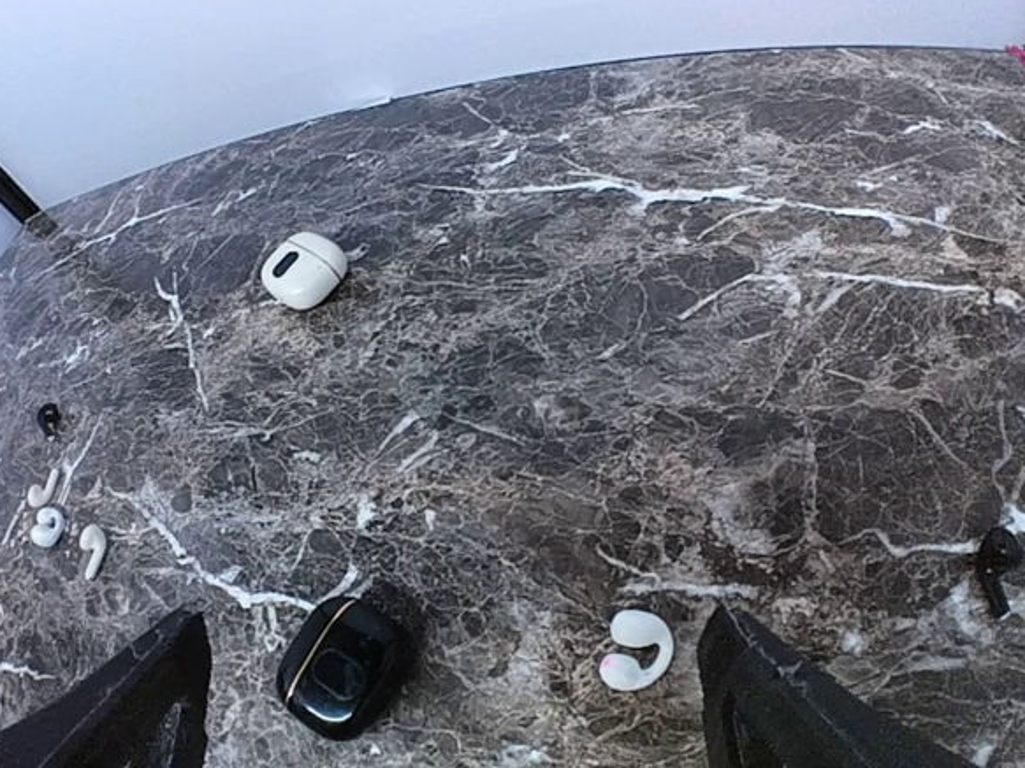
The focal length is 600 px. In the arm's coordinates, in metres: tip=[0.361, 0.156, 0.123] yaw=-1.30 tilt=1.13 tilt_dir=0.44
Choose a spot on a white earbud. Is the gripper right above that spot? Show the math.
White earbud: pixel (635, 628)
Where the gripper would land: (570, 695)
Offset right in the picture ≈ 0.025 m
Offset up in the picture ≈ 0.020 m
Picture right, in the arm's axes = (cos(yaw), sin(yaw)) = (cos(-1.30), sin(-1.30)) = (0.267, -0.964)
Picture up, in the arm's axes = (-sin(yaw), cos(yaw)) = (0.964, 0.267)
Move = offset right · picture right + offset up · picture up = 0.025 · (0.267, -0.964) + 0.020 · (0.964, 0.267) = (0.026, -0.019) m
New position = tip + move = (0.361, 0.156) + (0.026, -0.019) = (0.387, 0.137) m
Length of the move = √(0.026² + (-0.019)²) = 0.032 m
Lined up (within 0.02 m)? 0.032 ≥ 0.02, so no
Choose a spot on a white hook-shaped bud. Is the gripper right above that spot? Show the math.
White hook-shaped bud: pixel (92, 540)
Where the gripper would land: (570, 695)
Offset right in the picture ≈ -0.260 m
Offset up in the picture ≈ 0.074 m
Picture right, in the arm's axes = (cos(yaw), sin(yaw)) = (cos(-1.30), sin(-1.30)) = (0.267, -0.964)
Picture up, in the arm's axes = (-sin(yaw), cos(yaw)) = (0.964, 0.267)
Move = offset right · picture right + offset up · picture up = -0.260 · (0.267, -0.964) + 0.074 · (0.964, 0.267) = (0.002, 0.270) m
New position = tip + move = (0.361, 0.156) + (0.002, 0.270) = (0.363, 0.426) m
Length of the move = √(0.002² + 0.270²) = 0.270 m
Lined up (within 0.02 m)? 0.270 ≥ 0.02, so no
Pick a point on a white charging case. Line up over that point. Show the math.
White charging case: pixel (303, 271)
Where the gripper would land: (570, 695)
Offset right in the picture ≈ -0.122 m
Offset up in the picture ≈ 0.216 m
Picture right, in the arm's axes = (cos(yaw), sin(yaw)) = (cos(-1.30), sin(-1.30)) = (0.267, -0.964)
Picture up, in the arm's axes = (-sin(yaw), cos(yaw)) = (0.964, 0.267)
Move = offset right · picture right + offset up · picture up = -0.122 · (0.267, -0.964) + 0.216 · (0.964, 0.267) = (0.176, 0.175) m
New position = tip + move = (0.361, 0.156) + (0.176, 0.175) = (0.537, 0.331) m
Length of the move = √(0.176² + 0.175²) = 0.248 m
Lined up to begin with (within 0.02 m)? 0.248 ≥ 0.02, so no
